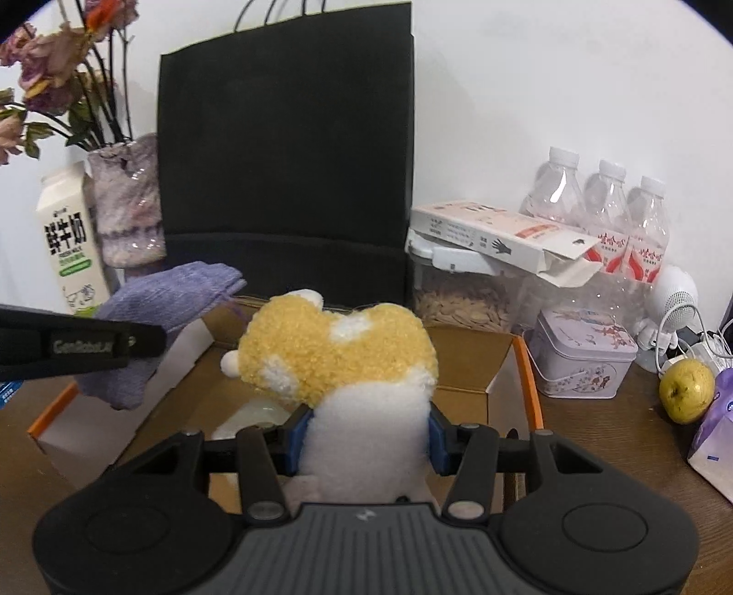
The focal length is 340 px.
**Question:** Please report the distance between the lens and the yellow-and-white fleecy plush toy near (x=338, y=356).
**Answer:** Approx. 5.2 inches

**Question:** How far off is the surface at (x=429, y=356) from whoever took this picture?
**Answer:** Approx. 5.4 inches

**Question:** I'd like the distance from the camera to the surface at (x=127, y=369).
**Answer:** Approx. 6.0 inches

**Question:** If you measured straight from the surface at (x=429, y=356) to the yellow-and-white fleecy plush toy near (x=338, y=356) with a ruler, what would you get?
**Answer:** Approx. 1.5 inches

**Question:** The surface at (x=570, y=301) is it farther from camera than the surface at (x=571, y=427)? (Y/N)
**Answer:** Y

**Question:** What's the distance from my viewpoint to the surface at (x=343, y=247)?
**Answer:** Approx. 10.8 inches

